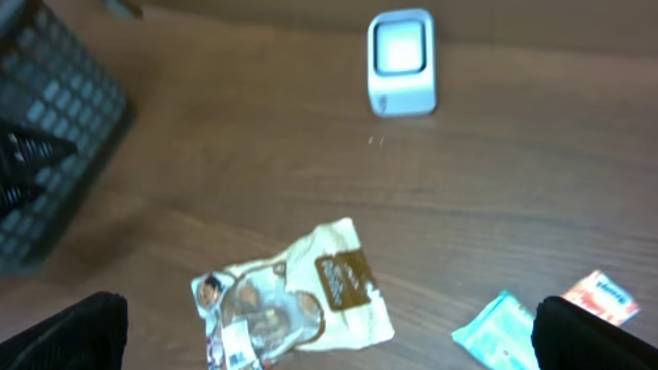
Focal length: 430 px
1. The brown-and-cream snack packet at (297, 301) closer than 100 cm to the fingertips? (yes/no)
yes
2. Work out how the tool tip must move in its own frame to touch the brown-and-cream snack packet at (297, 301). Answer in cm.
4.5 cm to the left, then 29.5 cm down, then 32.4 cm forward
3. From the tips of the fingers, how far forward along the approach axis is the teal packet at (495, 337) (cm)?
25.0 cm
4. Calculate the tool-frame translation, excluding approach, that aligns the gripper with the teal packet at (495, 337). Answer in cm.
16.6 cm to the right, then 27.5 cm down
